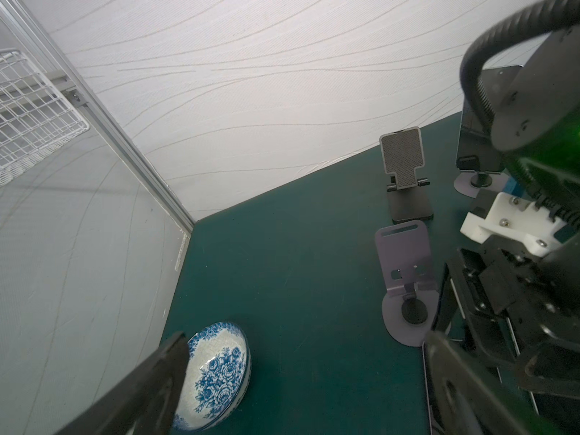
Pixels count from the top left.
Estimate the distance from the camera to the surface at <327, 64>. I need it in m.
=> Somewhere near 0.539 metres.
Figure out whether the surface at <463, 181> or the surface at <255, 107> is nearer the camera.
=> The closer one is the surface at <463, 181>.
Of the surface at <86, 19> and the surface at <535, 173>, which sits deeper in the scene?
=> My answer is the surface at <86, 19>.
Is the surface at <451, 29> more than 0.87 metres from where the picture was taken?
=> Nope.
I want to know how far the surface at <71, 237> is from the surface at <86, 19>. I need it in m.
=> Approximately 0.383 metres.
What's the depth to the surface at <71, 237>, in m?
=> It's about 0.430 metres away.
